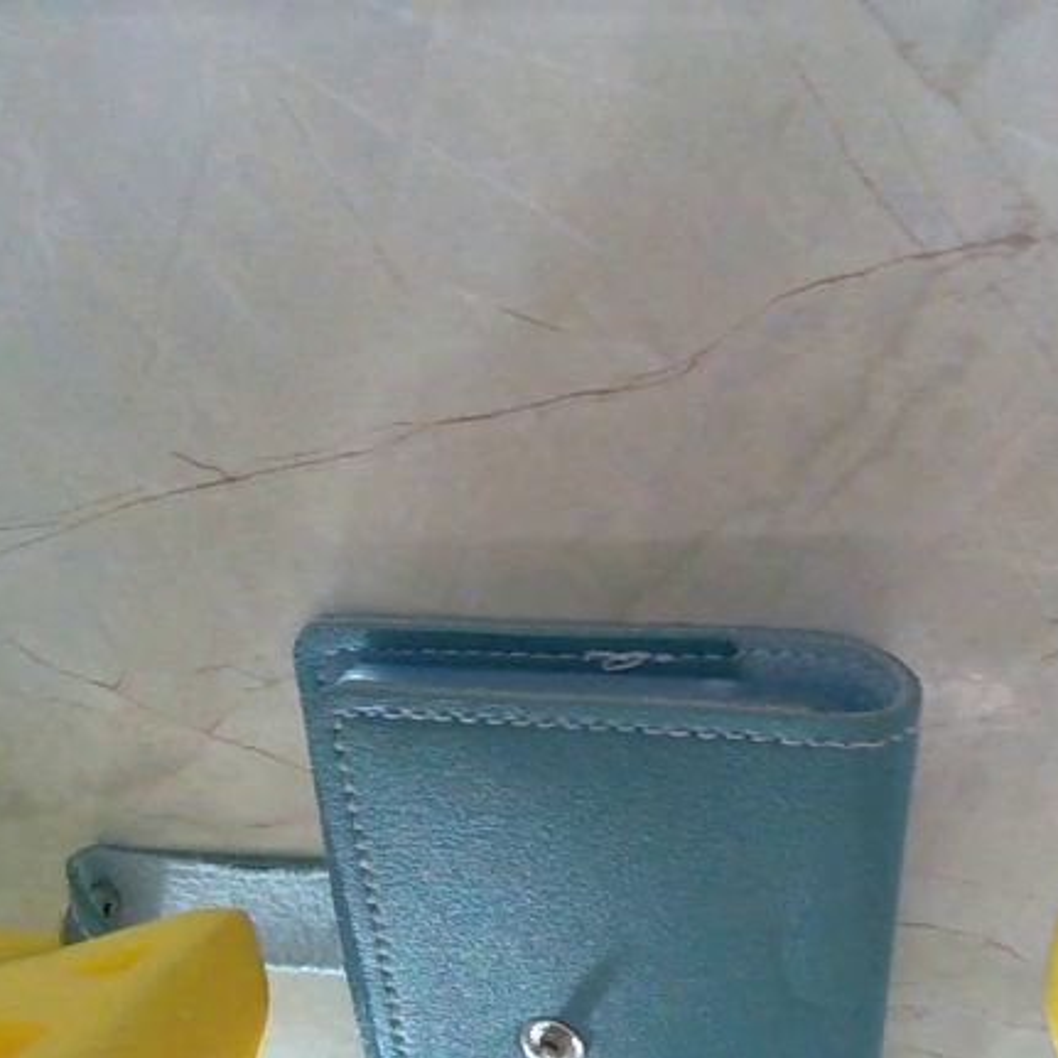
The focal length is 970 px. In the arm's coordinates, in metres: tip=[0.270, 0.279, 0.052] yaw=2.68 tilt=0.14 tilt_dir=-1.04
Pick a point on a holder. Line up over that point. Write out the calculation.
Holder: pixel (627, 887)
Spot straight below the gripper: (671, 829)
Gap right in the image: about -0.006 m
Gap up in the image: about -0.008 m
Image right, in the arm's axes = (cos(yaw), sin(yaw)) = (cos(2.68), sin(2.68)) = (-0.895, 0.445)
Image up, in the arm's axes = (-sin(yaw), cos(yaw)) = (-0.445, -0.895)
Move = gap right * image right + gap up * image up = -0.006 * (-0.895, 0.445) + (-0.008) * (-0.445, -0.895) = (0.009, 0.004) m
New position = tip + move = (0.270, 0.279) + (0.009, 0.004) = (0.279, 0.283) m
Distance to move = sqrt(0.009^2 + 0.004^2) = 0.010 m
Lined up before the move (within 0.02 m)? 0.010 < 0.02, so yes
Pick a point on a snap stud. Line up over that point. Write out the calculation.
Snap stud: pixel (556, 1049)
Spot straight below the gripper: (671, 829)
Gap right in the image: about -0.016 m
Gap up in the image: about -0.037 m
Image right, in the arm's axes = (cos(yaw), sin(yaw)) = (cos(2.68), sin(2.68)) = (-0.895, 0.445)
Image up, in the arm's axes = (-sin(yaw), cos(yaw)) = (-0.445, -0.895)
Move = gap right * image right + gap up * image up = -0.016 * (-0.895, 0.445) + (-0.037) * (-0.445, -0.895) = (0.031, 0.026) m
New position = tip + move = (0.270, 0.279) + (0.031, 0.026) = (0.301, 0.305) m
Distance to move = sqrt(0.031^2 + 0.026^2) = 0.040 m
Lined up before the move (within 0.02 m)? 0.040 >= 0.02, so no
